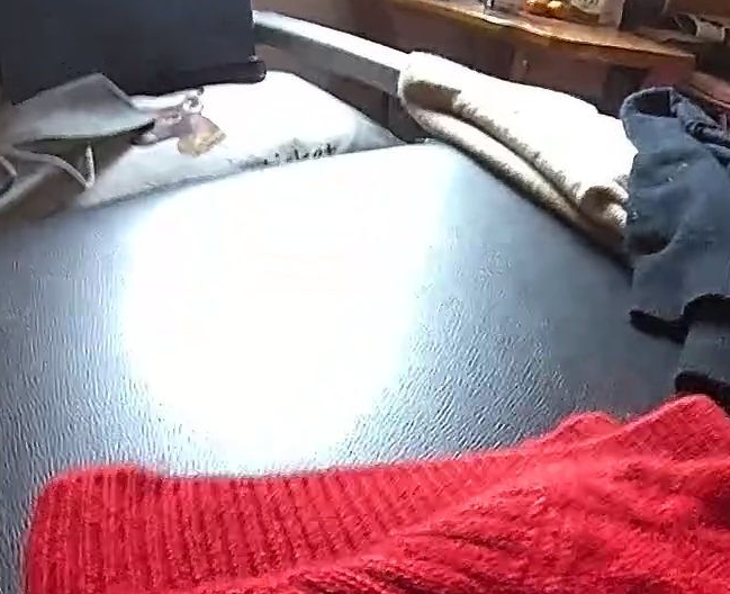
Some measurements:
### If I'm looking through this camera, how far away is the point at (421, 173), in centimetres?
47.0 centimetres

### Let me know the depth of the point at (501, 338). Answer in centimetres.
31.2 centimetres

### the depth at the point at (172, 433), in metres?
0.240 metres

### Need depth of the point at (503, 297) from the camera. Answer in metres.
0.344 metres

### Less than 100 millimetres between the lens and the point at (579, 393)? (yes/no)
No

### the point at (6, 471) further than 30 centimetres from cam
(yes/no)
No

